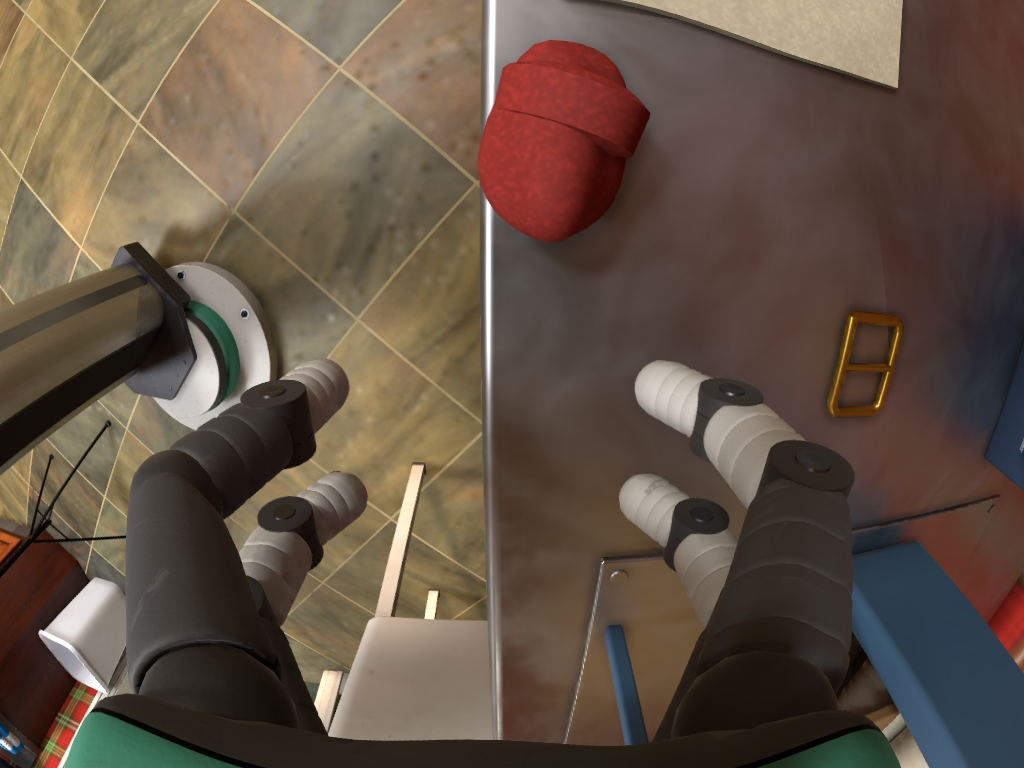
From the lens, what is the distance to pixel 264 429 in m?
0.090

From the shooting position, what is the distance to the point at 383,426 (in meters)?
1.220

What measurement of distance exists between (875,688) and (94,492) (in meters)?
2.171

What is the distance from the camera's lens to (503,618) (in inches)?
10.12

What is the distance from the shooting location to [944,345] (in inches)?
7.61

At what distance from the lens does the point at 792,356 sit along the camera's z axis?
0.195 meters

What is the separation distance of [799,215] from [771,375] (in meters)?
0.073

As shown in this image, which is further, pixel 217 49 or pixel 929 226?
pixel 217 49

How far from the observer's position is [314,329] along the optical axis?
1.111 meters

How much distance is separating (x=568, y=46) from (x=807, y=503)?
0.460ft

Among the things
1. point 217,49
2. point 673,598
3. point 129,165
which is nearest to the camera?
point 673,598

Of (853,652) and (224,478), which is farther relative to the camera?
(853,652)

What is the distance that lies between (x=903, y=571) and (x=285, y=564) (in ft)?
1.102

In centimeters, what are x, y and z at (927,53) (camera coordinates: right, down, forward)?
(20.4, -16.3, 13.1)

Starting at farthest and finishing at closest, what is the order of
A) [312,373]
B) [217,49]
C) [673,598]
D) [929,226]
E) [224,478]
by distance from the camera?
[217,49] → [673,598] → [929,226] → [312,373] → [224,478]

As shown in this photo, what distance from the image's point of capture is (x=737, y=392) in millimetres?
103

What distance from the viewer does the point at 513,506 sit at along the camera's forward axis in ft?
0.732

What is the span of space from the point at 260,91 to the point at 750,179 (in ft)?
3.779

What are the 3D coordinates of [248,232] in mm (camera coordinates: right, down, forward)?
(-640, -368, 1006)

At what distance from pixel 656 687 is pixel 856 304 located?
285mm

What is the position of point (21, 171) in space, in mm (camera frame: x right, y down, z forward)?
(-1582, -685, 850)

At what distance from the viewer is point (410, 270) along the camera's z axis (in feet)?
3.482

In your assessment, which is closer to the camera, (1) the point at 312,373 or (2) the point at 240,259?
(1) the point at 312,373
